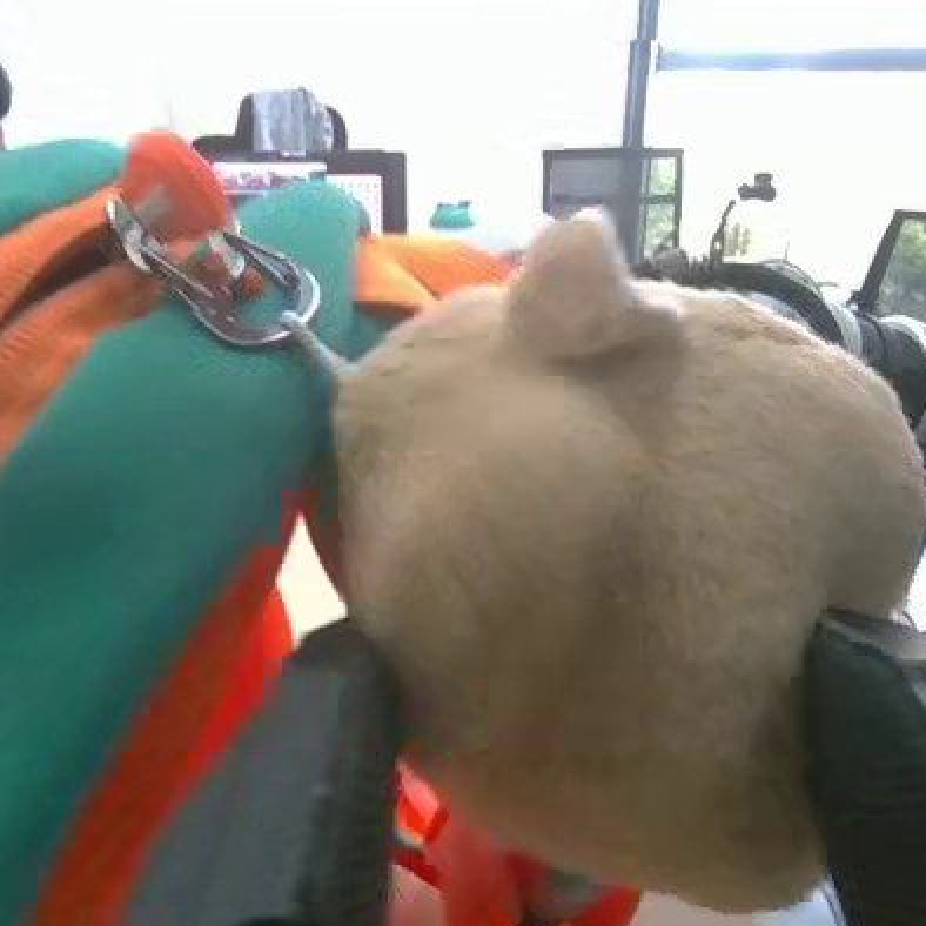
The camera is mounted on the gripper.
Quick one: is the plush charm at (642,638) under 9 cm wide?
yes
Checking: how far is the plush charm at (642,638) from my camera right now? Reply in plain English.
Estimated at 8.9 cm.
